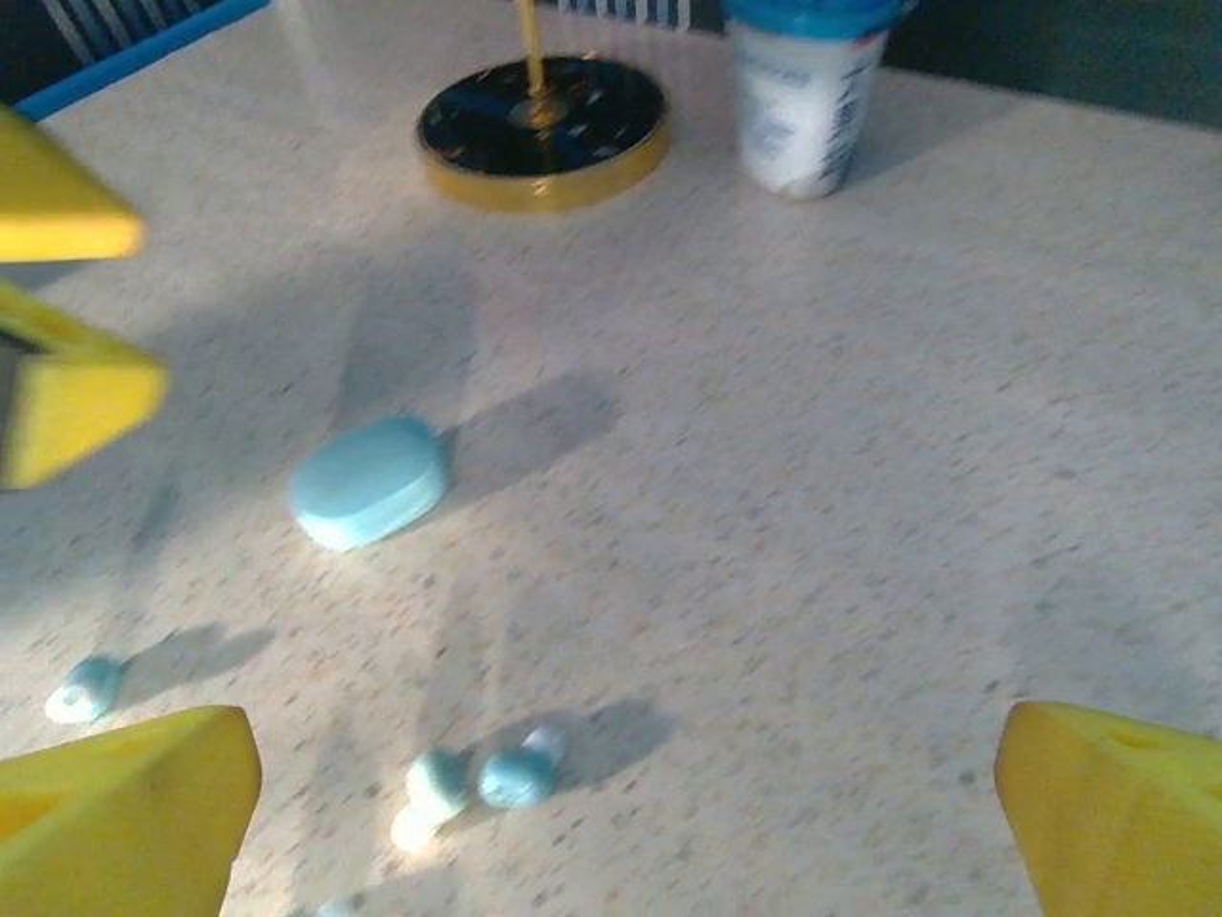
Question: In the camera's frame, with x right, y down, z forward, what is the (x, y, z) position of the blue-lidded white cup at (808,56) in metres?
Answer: [0.088, -0.186, 0.337]

